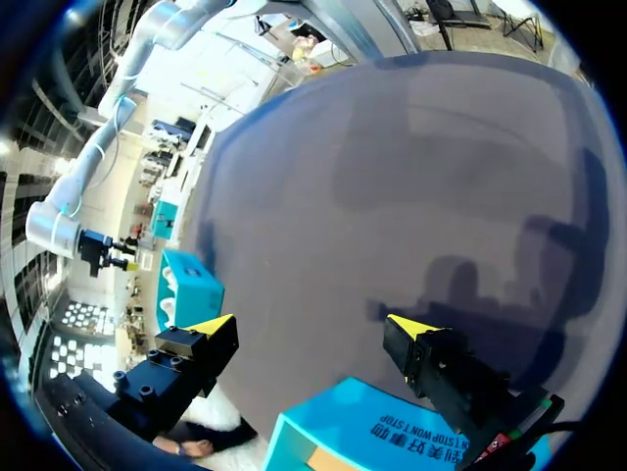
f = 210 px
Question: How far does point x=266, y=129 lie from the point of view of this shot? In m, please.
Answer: 0.57 metres

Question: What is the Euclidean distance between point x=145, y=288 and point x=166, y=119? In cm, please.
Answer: 587 centimetres

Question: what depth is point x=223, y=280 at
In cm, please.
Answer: 54 centimetres

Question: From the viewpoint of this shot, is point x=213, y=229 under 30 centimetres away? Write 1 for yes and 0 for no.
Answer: 0

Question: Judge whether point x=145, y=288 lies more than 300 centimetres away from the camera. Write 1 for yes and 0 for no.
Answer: 1

